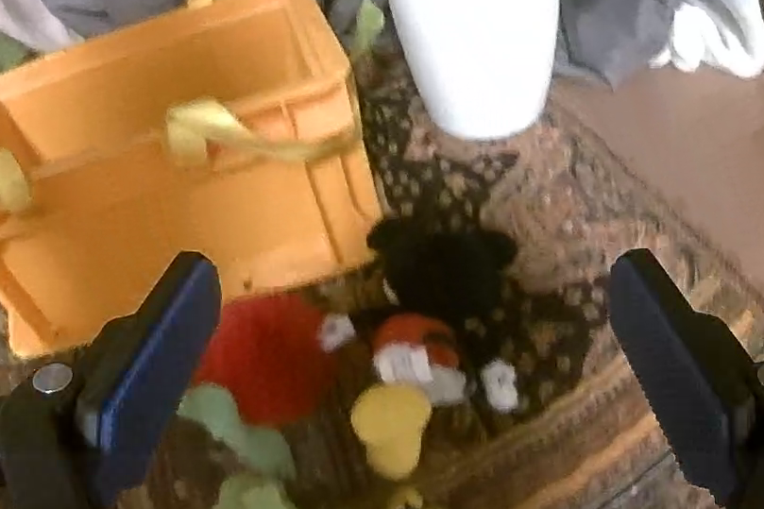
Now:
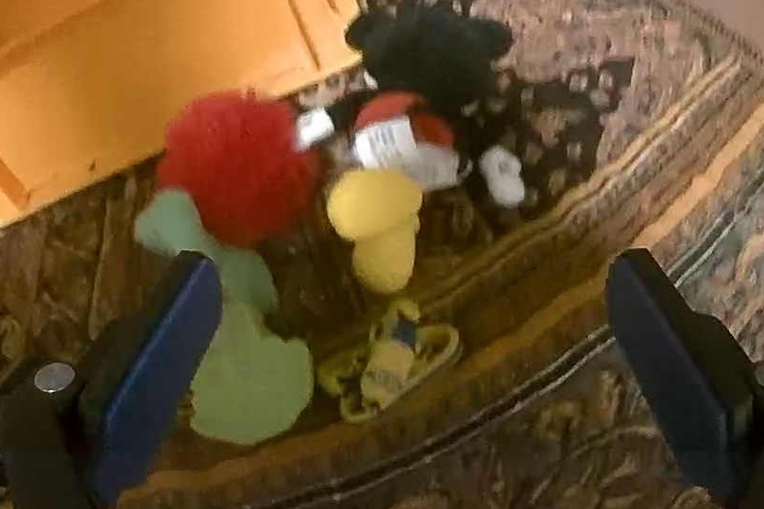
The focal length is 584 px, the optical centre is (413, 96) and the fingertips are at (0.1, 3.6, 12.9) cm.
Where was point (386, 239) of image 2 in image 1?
[398, 440]
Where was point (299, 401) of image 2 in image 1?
out of view
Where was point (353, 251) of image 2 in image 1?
[368, 448]
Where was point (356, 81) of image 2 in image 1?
[373, 282]
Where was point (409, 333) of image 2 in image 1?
out of view
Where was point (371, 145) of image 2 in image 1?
[391, 366]
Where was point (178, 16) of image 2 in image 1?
[215, 210]
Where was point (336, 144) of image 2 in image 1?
[357, 350]
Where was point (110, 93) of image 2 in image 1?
[145, 267]
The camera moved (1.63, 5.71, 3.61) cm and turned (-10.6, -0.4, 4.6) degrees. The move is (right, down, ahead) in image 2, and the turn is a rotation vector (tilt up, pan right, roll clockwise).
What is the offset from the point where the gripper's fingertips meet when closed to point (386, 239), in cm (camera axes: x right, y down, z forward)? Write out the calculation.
Same point in image 1: (398, 440)
Lens distortion: too large to triangulate
Estimated depth ≈ 22.6 cm
Right of the camera ≈ -1.0 cm
Down from the camera ≈ 5.7 cm
From the fingertips = (right, down, depth) - fingertips = (-1.0, 5.7, 22.6) - (0.1, 3.6, 12.9) = (-1.1, 2.1, 9.7) cm
Between the fingers? no
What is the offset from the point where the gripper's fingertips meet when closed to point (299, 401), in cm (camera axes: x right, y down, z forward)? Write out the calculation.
Same point in image 1: out of view, so can't triangulate
Estimated depth ≈ 19.5 cm
Right of the camera ≈ -4.3 cm
Down from the camera ≈ 11.5 cm
From the fingertips = (right, down, depth) - fingertips = (-4.3, 11.5, 19.5) - (0.1, 3.6, 12.9) = (-4.4, 7.9, 6.6) cm
Between the fingers? no
